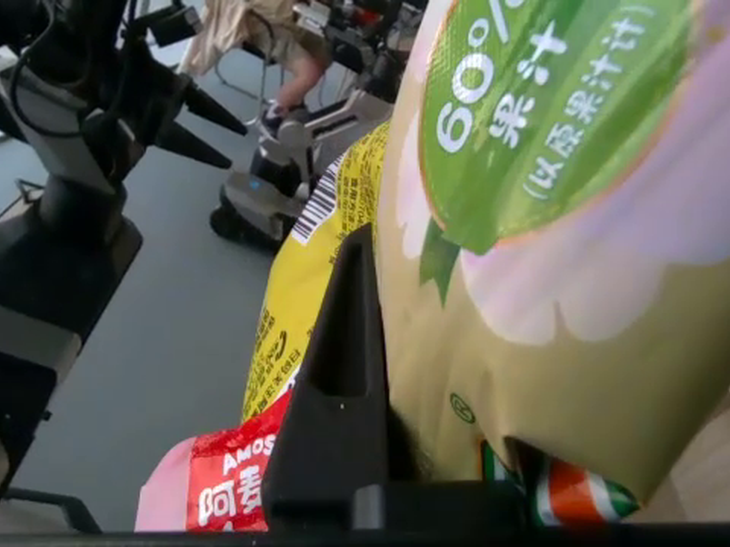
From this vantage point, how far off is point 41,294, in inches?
It's about 25.5in away.

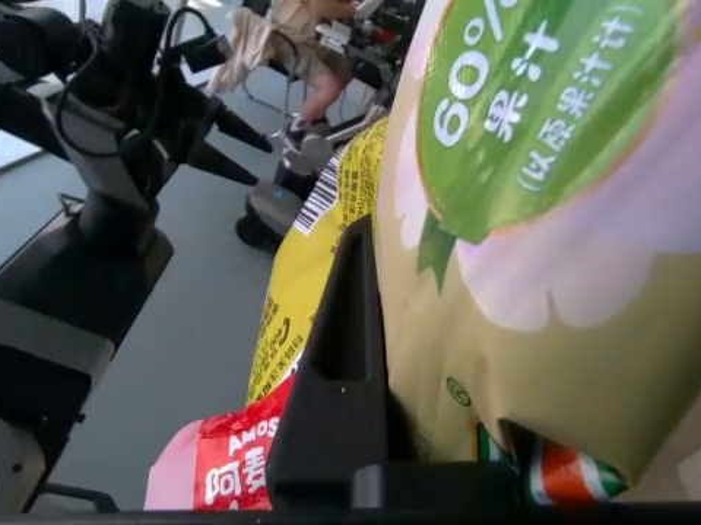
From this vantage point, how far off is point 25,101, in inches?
It's about 25.2in away.

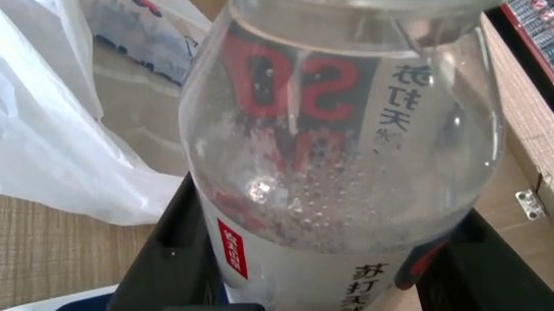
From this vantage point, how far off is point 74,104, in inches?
It's about 5.9in away.

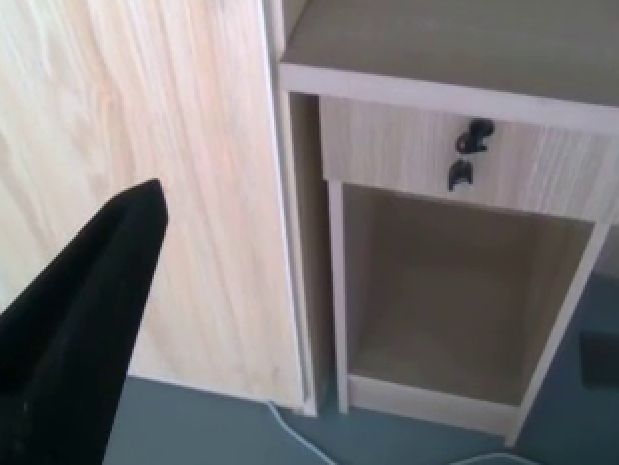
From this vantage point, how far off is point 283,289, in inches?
It's about 31.2in away.

